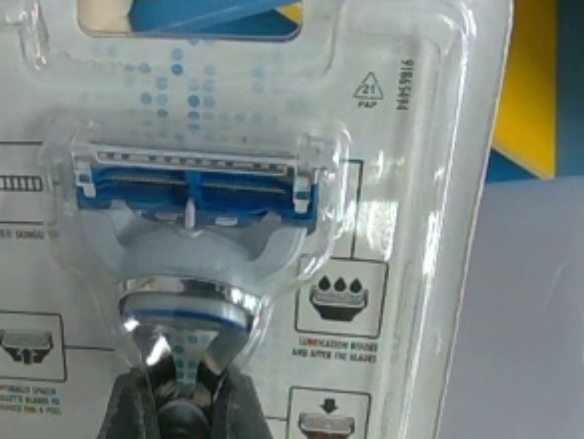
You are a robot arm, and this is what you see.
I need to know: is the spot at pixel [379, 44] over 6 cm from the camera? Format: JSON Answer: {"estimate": true}
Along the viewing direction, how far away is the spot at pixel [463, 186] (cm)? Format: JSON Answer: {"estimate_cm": 12.9}
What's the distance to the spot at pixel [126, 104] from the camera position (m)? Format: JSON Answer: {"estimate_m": 0.124}
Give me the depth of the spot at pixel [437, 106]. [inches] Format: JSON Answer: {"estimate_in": 4.9}
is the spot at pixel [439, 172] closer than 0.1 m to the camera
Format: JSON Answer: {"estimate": false}
